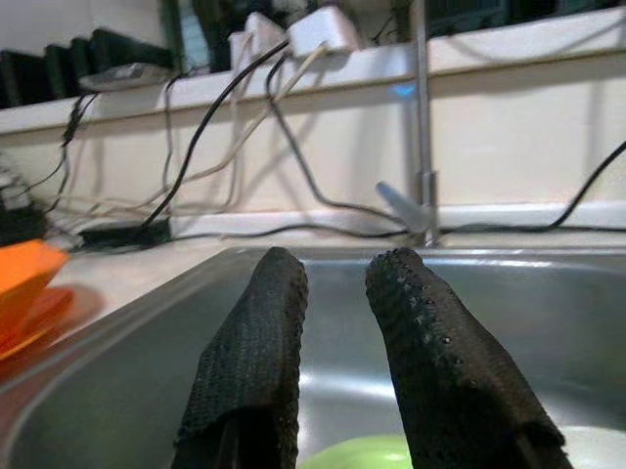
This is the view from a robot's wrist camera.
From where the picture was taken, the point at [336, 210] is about 553 mm away.
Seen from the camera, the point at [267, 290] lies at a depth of 78 mm.
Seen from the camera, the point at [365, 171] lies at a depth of 529 mm.
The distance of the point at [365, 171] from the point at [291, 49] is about 179 mm.
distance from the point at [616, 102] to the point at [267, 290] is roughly 507 mm
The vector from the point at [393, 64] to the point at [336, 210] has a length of 201 mm.
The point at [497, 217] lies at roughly 479 mm from the camera.
